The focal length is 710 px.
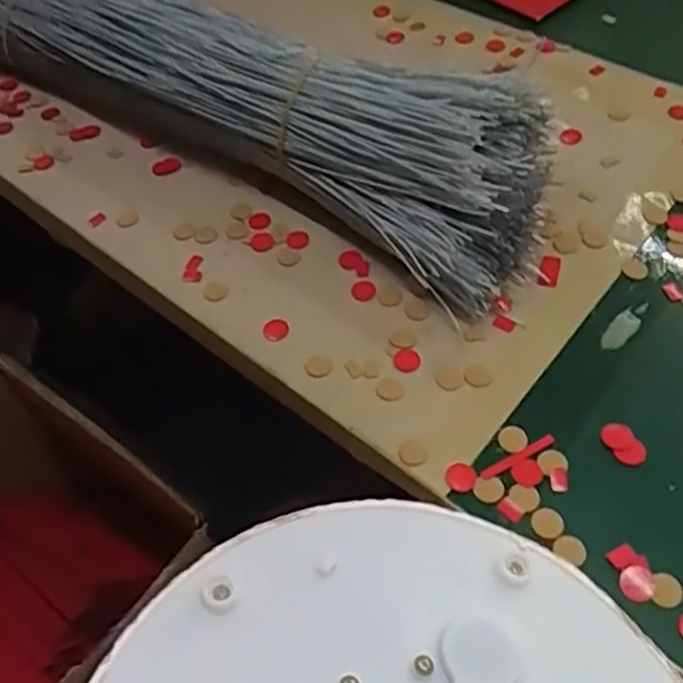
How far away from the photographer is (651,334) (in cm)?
36.9

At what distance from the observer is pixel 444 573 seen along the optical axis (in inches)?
10.54

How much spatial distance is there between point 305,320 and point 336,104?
0.120 metres

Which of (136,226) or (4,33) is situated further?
(4,33)

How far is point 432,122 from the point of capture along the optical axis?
369mm

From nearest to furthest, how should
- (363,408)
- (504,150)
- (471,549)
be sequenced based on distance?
1. (471,549)
2. (363,408)
3. (504,150)

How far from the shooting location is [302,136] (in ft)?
1.328

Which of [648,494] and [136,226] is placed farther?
[136,226]

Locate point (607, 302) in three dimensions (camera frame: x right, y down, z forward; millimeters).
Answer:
(143, -21, 380)

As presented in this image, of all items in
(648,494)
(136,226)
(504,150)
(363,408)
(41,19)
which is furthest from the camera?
(41,19)

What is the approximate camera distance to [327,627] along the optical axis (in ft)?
0.822

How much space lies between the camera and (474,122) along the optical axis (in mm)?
354

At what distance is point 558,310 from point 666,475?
10.1cm

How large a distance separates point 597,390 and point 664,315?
0.065 metres

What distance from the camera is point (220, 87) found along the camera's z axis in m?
0.441

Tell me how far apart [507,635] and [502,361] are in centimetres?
14.5

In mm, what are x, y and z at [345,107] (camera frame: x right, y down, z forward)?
(2, -128, 386)

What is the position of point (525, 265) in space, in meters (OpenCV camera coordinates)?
(0.101, -0.042, 0.389)

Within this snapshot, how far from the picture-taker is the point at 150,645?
238mm

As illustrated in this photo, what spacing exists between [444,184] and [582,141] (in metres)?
0.137

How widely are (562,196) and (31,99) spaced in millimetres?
403

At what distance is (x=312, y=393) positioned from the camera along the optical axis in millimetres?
365
